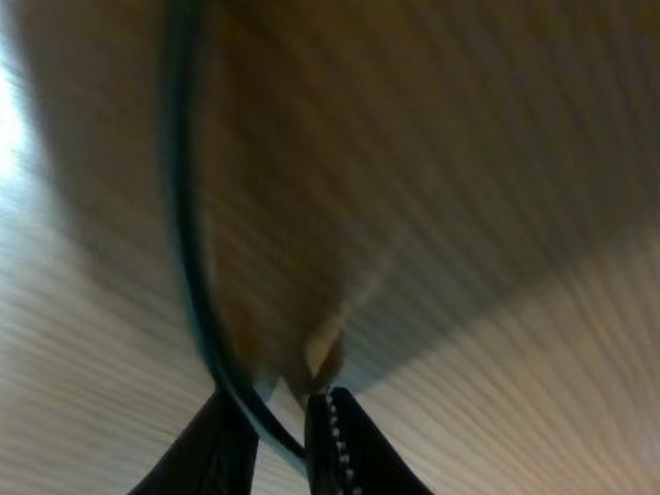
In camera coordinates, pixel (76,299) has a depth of 6.8 cm.
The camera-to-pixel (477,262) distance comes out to 7.9 cm.
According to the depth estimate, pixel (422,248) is 7.4 cm from the camera.
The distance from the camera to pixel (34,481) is 10.4 cm.
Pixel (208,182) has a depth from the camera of 5.9 cm.
